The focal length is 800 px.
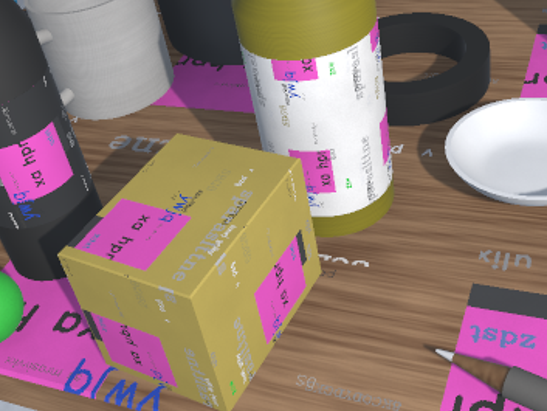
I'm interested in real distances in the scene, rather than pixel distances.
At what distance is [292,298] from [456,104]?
18.4cm

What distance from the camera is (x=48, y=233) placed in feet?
1.404

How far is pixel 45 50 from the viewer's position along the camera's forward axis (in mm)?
551

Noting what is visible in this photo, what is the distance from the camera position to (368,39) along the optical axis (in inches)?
14.79

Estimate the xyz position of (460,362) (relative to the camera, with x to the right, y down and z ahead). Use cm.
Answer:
(8.1, 6.7, 35.2)

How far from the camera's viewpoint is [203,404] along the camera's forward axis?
14.46 inches

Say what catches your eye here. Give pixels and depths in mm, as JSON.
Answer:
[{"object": "mug", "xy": [101, 41], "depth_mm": 532}]

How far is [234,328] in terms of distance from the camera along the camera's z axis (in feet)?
1.146

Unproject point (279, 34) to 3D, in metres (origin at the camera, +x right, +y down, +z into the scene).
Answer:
(0.003, -0.078, 0.360)

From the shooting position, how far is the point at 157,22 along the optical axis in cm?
56.6

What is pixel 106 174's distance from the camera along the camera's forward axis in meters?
0.518

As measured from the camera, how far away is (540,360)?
1.172 feet
